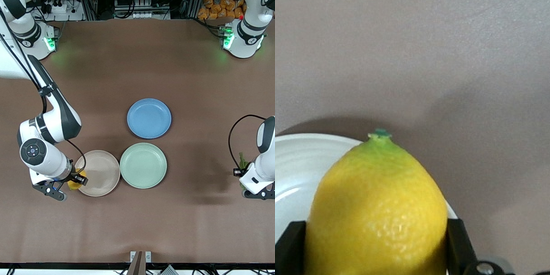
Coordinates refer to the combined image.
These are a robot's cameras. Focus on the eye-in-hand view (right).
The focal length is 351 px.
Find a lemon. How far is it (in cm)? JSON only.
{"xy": [377, 227], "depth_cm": 12.2}
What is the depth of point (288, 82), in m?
0.226
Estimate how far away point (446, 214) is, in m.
0.146
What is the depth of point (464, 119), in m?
0.221
